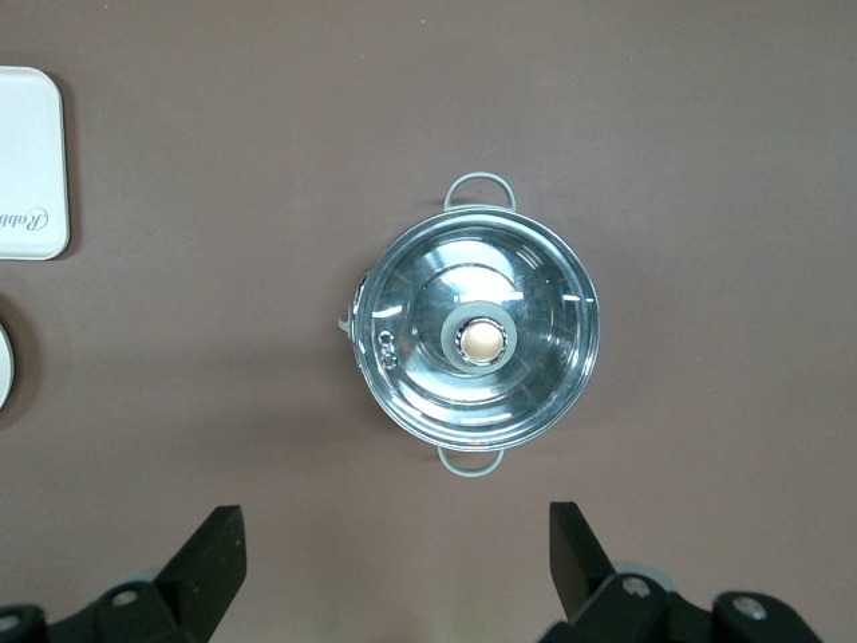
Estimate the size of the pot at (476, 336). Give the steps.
Actual span ≈ 24.6 cm
Edge pixels: (389, 415), (564, 244)
Apparent span = √((564 - 389)² + (415 - 244)²) = 245 px
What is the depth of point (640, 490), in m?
0.672
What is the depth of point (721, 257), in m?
0.636
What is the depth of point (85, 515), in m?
0.670
